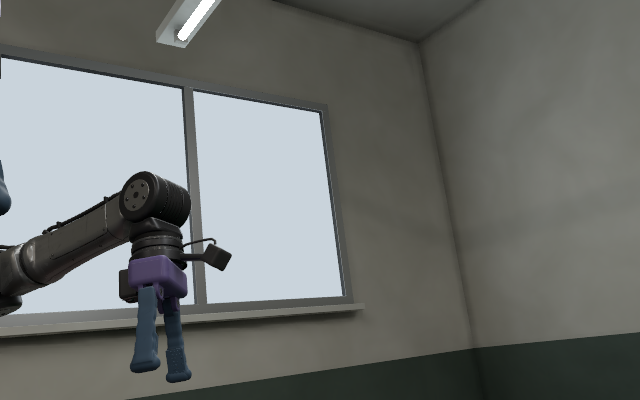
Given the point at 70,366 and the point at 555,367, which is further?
the point at 555,367

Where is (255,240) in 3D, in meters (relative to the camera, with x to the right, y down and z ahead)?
(-0.287, 0.180, 2.504)

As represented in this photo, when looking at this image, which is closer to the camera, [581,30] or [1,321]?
[1,321]

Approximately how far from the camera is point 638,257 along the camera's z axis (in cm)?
242.7

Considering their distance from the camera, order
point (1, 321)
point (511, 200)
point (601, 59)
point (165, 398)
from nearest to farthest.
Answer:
point (1, 321)
point (165, 398)
point (601, 59)
point (511, 200)

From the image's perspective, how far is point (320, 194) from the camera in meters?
2.790

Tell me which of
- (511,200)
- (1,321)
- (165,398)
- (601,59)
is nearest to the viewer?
(1,321)

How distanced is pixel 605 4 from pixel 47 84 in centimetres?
246.1

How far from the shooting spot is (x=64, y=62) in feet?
7.238

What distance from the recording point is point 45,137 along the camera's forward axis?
2.112 m

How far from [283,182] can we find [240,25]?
832 mm

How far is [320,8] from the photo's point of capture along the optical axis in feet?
10.189

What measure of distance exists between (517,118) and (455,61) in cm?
59.2

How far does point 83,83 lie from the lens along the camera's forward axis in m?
2.256

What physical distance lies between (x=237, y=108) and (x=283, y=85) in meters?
0.331

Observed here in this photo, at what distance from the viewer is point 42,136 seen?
210.7 centimetres

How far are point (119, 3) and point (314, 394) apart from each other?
1.912 m

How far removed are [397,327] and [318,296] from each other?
50.1 cm

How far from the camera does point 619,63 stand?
2.539 m

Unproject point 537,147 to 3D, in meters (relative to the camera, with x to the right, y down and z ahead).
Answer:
(1.106, -0.267, 2.858)

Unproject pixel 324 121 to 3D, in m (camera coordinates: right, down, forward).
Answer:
(0.023, -0.406, 2.906)

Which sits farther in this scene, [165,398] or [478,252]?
[478,252]

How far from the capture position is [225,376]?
225.7 cm
